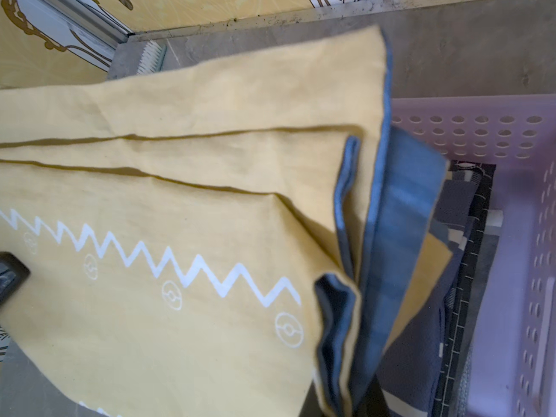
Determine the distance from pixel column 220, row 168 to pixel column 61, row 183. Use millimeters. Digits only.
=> 102
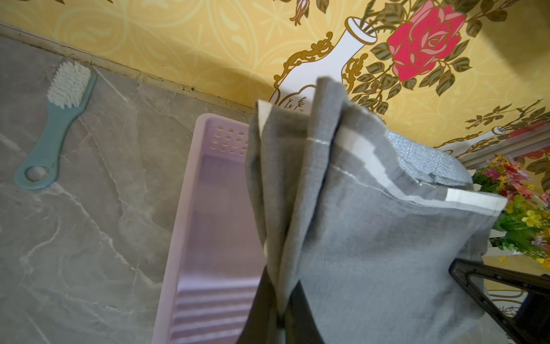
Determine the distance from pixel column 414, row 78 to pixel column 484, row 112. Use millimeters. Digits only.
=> 262
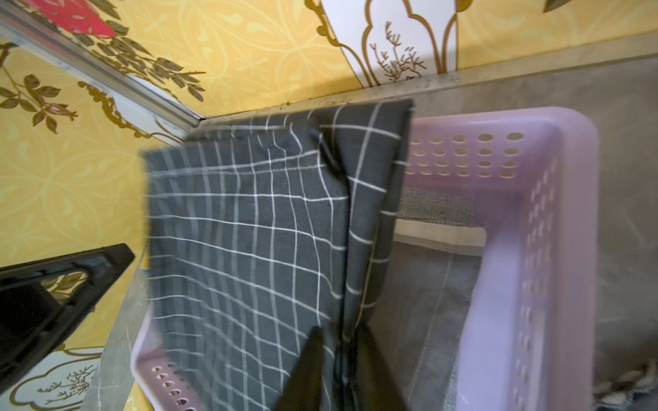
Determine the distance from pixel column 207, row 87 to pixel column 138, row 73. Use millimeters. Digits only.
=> 148
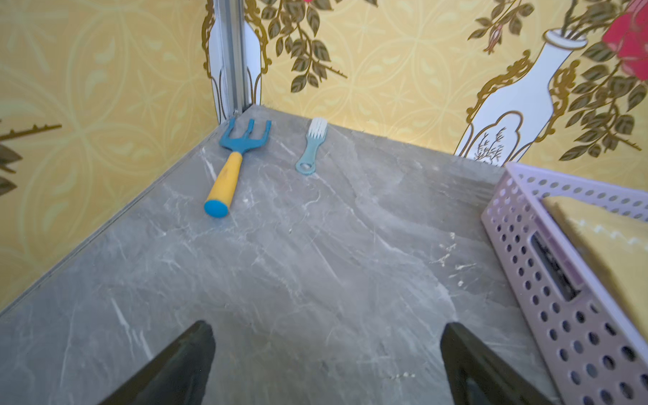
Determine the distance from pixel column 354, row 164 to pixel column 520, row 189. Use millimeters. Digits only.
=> 215
